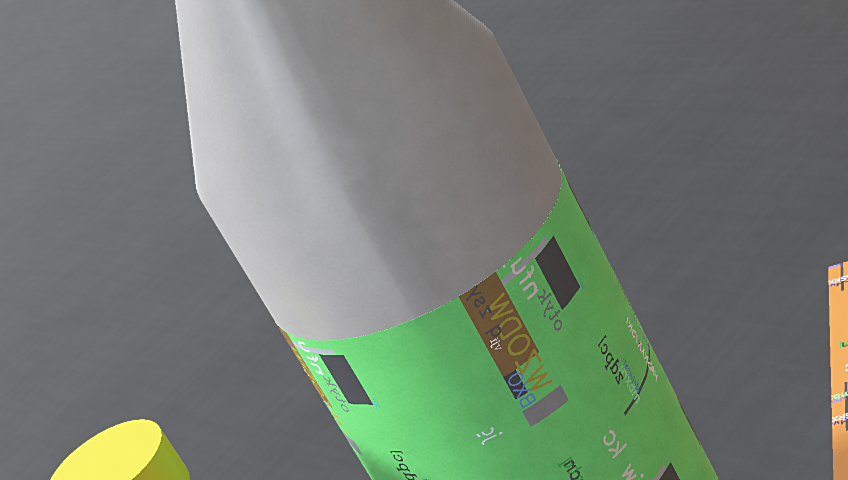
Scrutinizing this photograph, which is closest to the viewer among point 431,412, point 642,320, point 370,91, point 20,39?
point 370,91

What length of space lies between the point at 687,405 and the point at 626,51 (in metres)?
0.284

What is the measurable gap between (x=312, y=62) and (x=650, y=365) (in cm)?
11.8

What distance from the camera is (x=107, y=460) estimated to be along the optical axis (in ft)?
1.403

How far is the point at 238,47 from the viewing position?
1.287 feet

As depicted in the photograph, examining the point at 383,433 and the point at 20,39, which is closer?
the point at 383,433

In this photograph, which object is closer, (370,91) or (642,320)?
(370,91)

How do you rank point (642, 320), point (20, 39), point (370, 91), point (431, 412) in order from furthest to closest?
point (20, 39) → point (642, 320) → point (431, 412) → point (370, 91)

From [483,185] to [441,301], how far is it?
27mm

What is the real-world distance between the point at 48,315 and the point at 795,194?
1.284 ft

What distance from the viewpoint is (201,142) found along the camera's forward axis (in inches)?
16.13

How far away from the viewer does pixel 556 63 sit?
2.867ft

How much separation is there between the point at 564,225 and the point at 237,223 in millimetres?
74

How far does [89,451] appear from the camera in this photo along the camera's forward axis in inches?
17.14

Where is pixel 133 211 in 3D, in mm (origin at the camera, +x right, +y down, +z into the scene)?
(-150, -15, 966)

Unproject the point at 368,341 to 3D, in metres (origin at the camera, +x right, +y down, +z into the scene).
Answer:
(-0.012, 0.022, 0.412)

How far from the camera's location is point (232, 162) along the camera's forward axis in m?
0.401

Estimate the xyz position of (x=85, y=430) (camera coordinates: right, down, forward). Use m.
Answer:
(-0.142, 0.080, 0.784)

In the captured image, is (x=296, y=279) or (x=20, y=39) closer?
(x=296, y=279)

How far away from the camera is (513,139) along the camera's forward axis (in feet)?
1.346

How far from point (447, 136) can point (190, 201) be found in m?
0.559

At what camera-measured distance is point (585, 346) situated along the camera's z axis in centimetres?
42.5

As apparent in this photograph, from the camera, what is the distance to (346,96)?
1.279ft
